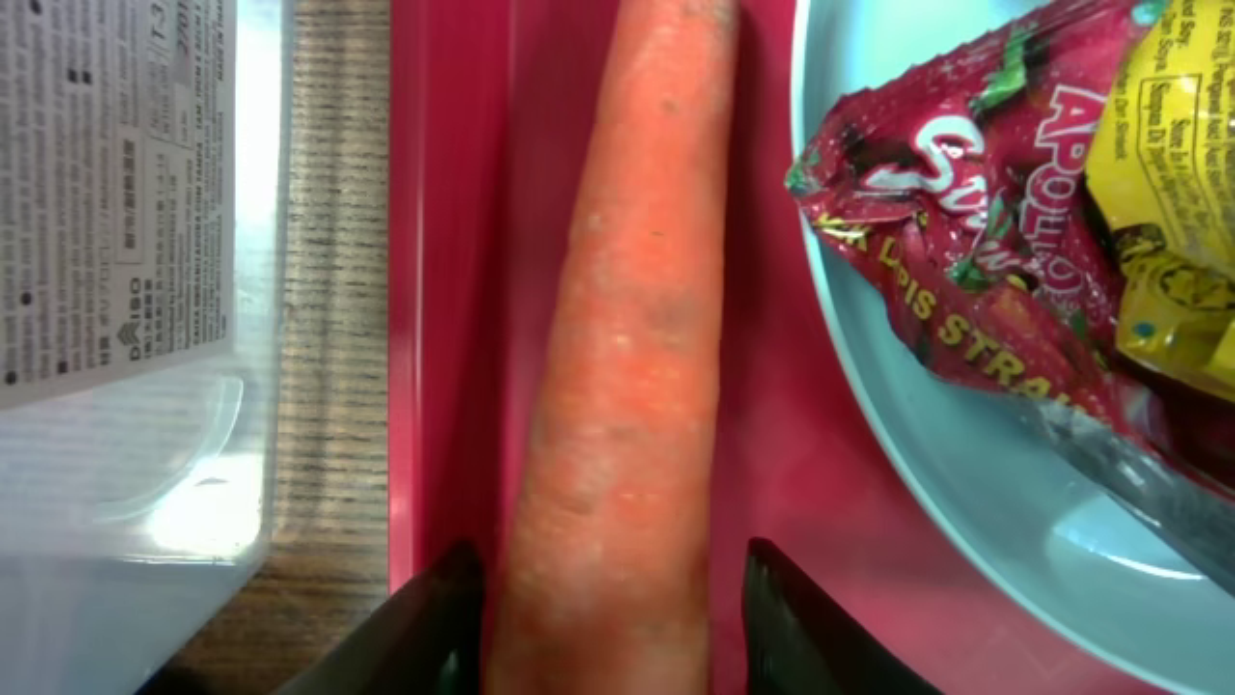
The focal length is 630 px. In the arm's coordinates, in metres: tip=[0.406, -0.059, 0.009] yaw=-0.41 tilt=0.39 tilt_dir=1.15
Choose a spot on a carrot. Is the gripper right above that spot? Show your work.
Carrot: pixel (603, 591)
Going straight down, the gripper lands at: (611, 571)
Offset right in the image: about -0.001 m
Offset up in the image: about 0.005 m (as if seen from straight overhead; perspective puts the point's pixel below the landing spot)
Image right, in the arm's axes = (cos(yaw), sin(yaw)) = (cos(-0.41), sin(-0.41)) = (0.917, -0.399)
Image up, in the arm's axes = (-sin(yaw), cos(yaw)) = (0.399, 0.917)
Move = offset right * image right + offset up * image up = -0.001 * (0.917, -0.399) + 0.005 * (0.399, 0.917) = (0.001, 0.005) m
Goal = tip + move = (0.406, -0.059) + (0.001, 0.005) = (0.407, -0.054) m
Length of the move = sqrt(0.001^2 + 0.005^2) = 0.005 m
Lined up (within 0.02 m)? 0.005 < 0.02, so yes
